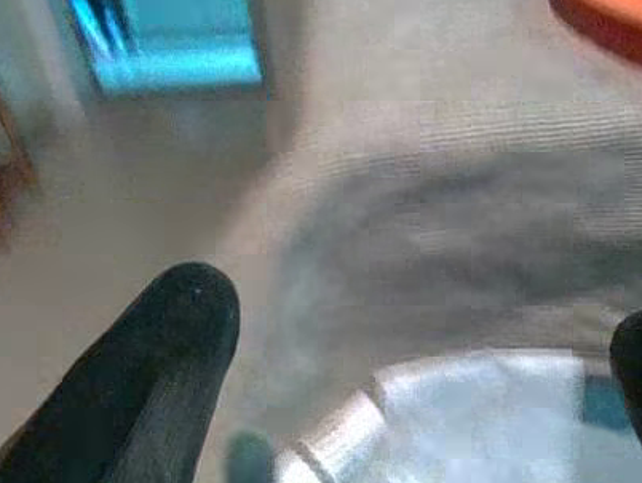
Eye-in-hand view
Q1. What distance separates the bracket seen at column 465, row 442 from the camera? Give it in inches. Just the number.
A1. 8.1

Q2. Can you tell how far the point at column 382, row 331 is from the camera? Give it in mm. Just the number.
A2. 181

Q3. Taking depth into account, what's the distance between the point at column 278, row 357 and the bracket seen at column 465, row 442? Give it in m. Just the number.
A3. 0.073

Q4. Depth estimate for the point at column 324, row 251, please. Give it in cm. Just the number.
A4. 16.9

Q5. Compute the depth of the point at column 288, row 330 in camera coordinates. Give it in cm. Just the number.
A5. 17.6

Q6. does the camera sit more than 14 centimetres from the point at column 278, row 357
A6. yes

